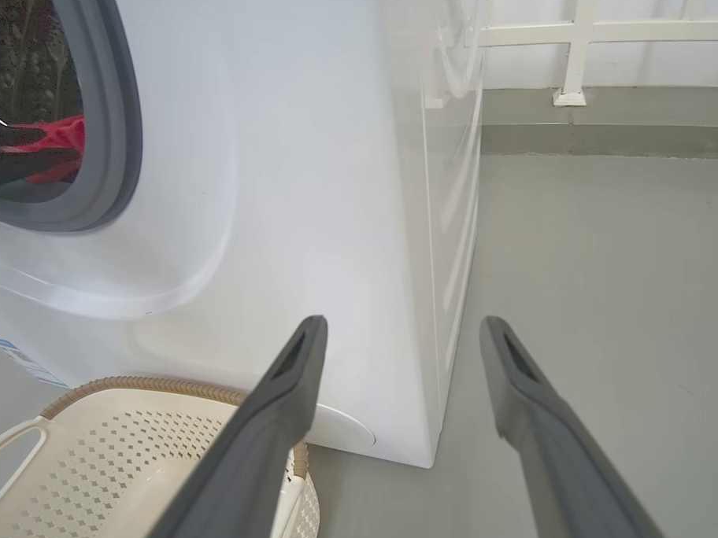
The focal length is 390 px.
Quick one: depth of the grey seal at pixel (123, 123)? around 23 centimetres
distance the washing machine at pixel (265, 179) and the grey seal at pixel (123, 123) around 10 centimetres
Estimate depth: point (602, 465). around 6 centimetres
